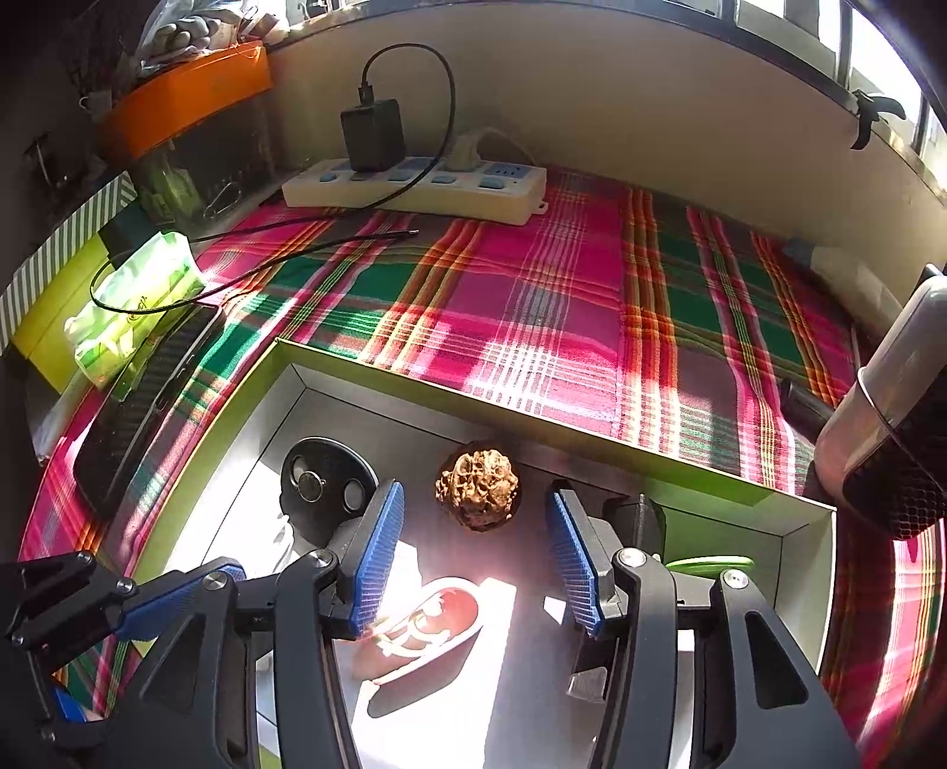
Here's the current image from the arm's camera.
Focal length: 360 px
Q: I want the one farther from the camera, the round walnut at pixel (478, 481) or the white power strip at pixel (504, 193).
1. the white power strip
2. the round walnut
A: 1
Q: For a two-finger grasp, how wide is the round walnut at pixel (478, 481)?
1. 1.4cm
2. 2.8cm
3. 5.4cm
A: 2
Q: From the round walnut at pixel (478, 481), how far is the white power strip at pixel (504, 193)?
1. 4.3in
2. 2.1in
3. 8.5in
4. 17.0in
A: 3
